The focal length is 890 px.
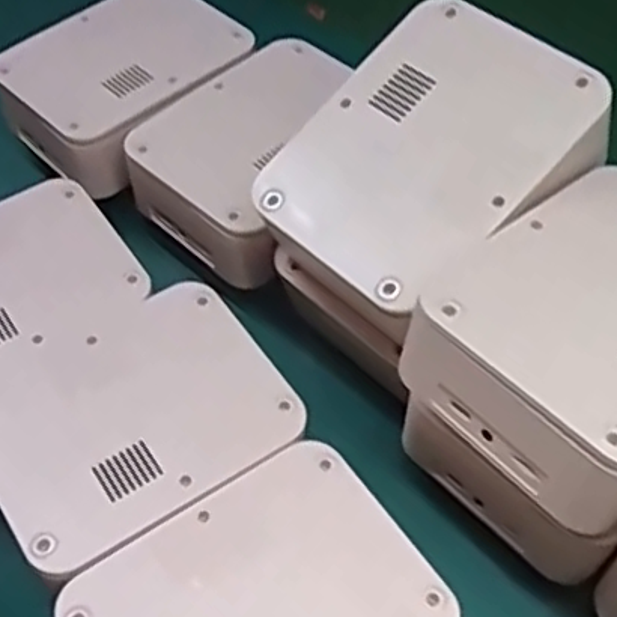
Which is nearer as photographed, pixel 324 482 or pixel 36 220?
pixel 324 482

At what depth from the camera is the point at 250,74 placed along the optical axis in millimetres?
480

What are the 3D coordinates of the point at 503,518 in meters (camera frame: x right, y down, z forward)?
(0.077, 0.083, 0.356)

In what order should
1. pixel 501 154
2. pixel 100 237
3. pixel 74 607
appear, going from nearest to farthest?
pixel 74 607, pixel 501 154, pixel 100 237

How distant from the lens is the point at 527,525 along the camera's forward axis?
0.349 meters

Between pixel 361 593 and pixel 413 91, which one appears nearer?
pixel 361 593

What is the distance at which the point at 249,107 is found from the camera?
468mm

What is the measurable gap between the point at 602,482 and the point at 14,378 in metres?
0.245

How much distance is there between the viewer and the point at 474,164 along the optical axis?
35.6 centimetres

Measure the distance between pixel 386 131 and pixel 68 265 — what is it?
16.3cm

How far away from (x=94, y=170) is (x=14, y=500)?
0.613 feet

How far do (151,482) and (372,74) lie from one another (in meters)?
0.196

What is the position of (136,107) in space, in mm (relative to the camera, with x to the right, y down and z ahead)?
(-91, -106, 465)

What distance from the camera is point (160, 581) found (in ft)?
1.085

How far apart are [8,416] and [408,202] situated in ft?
0.623

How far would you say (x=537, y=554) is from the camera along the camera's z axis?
1.146 feet

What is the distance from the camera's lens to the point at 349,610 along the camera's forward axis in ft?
1.061

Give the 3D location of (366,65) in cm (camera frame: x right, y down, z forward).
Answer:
(2.5, -10.5, 39.0)

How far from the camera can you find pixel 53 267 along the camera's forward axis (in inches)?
16.52

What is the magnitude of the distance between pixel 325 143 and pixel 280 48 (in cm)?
13.4

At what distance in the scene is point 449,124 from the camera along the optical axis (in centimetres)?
36.8

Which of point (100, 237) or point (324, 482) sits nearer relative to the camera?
point (324, 482)

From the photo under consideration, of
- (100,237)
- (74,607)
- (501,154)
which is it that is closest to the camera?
(74,607)
